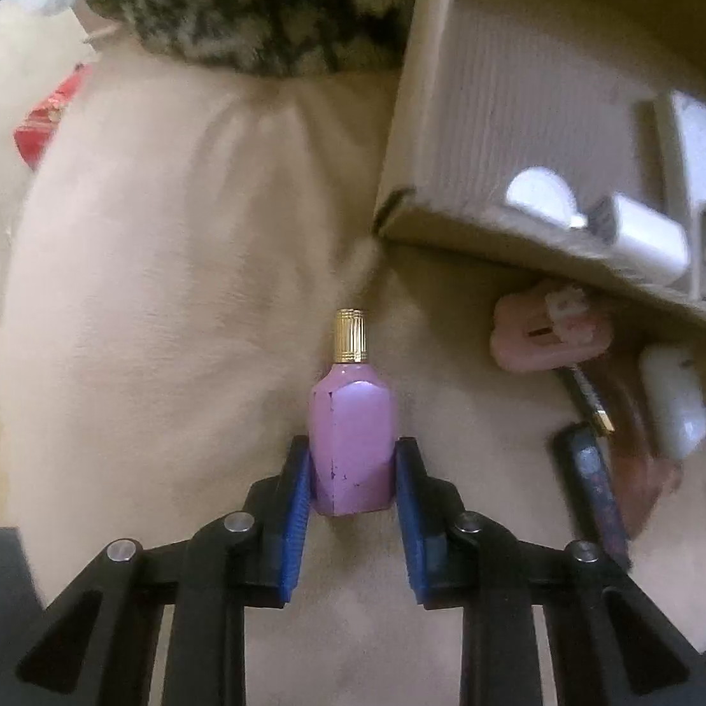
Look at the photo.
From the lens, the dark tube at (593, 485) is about 13.2 centimetres away.
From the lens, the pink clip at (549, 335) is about 13.3 centimetres away.
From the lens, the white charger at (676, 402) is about 12.4 centimetres away.
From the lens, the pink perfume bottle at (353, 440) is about 10.8 centimetres away.
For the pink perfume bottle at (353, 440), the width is 2.6 centimetres.
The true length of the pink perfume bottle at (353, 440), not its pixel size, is 6.3 centimetres.
